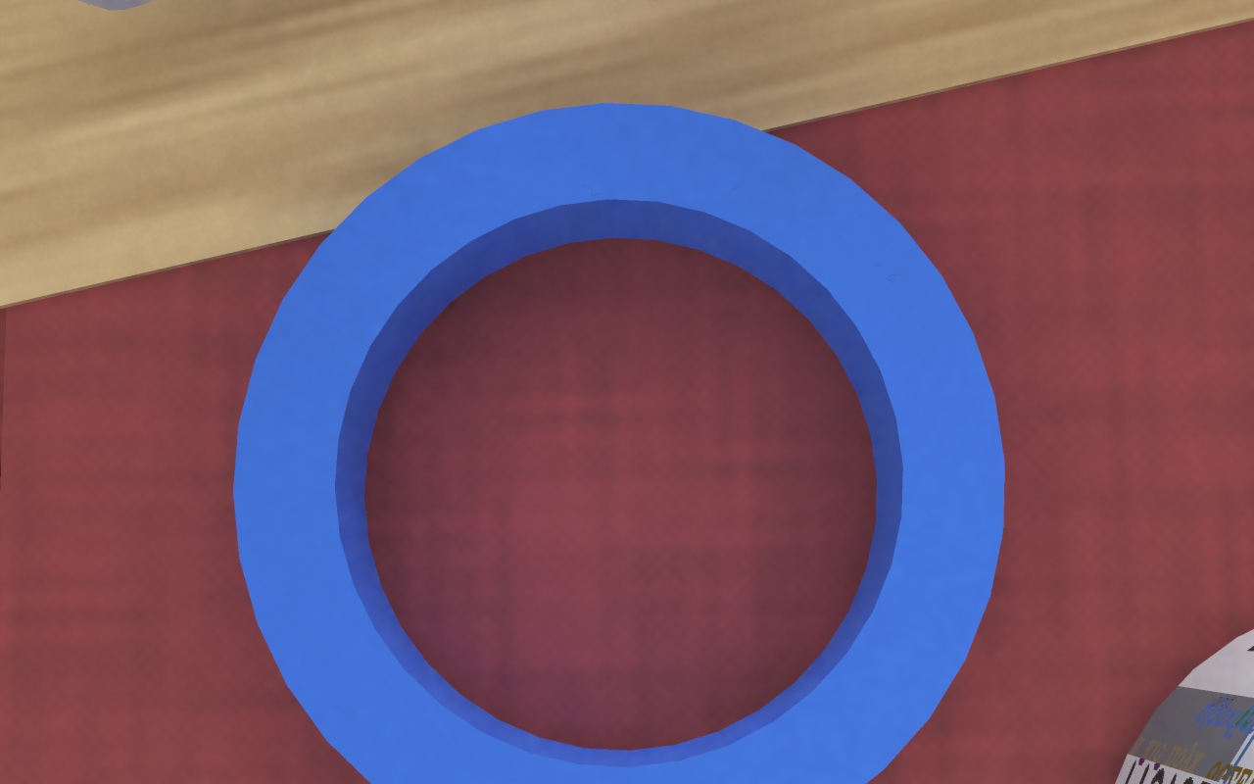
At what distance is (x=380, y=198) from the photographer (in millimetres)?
224

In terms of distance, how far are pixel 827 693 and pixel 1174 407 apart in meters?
0.074

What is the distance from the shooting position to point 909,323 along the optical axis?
0.727 feet

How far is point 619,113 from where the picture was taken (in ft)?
0.740

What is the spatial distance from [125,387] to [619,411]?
0.244 feet

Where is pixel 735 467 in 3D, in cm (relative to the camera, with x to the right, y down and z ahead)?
(1.6, 1.1, 24.5)

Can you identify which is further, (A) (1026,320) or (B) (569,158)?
(A) (1026,320)

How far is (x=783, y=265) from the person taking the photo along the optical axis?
230 mm

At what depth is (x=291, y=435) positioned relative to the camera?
22.0cm

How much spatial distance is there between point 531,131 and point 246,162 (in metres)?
0.051

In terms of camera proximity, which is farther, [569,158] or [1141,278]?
[1141,278]

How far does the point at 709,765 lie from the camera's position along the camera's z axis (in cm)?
21.4

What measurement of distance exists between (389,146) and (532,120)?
0.110 feet

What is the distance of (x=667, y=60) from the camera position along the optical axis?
0.251 m

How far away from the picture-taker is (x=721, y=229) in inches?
9.03

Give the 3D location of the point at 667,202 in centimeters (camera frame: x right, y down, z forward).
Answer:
(0.6, -2.6, 22.4)

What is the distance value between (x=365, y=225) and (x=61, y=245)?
0.056 meters

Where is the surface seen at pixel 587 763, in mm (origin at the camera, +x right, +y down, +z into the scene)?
(-5, 49, 216)

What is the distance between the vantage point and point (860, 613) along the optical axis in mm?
227

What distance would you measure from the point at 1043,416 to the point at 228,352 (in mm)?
123
